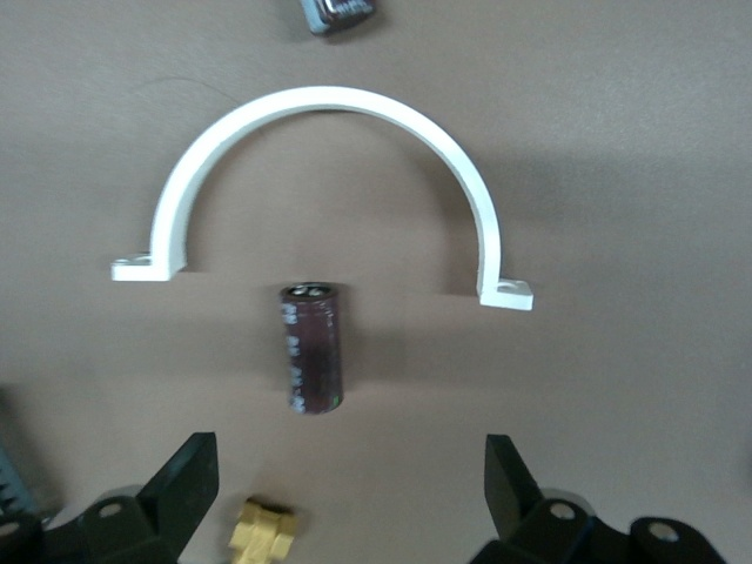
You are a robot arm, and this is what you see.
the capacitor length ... 65 mm
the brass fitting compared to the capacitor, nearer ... the capacitor
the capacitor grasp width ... 25 mm
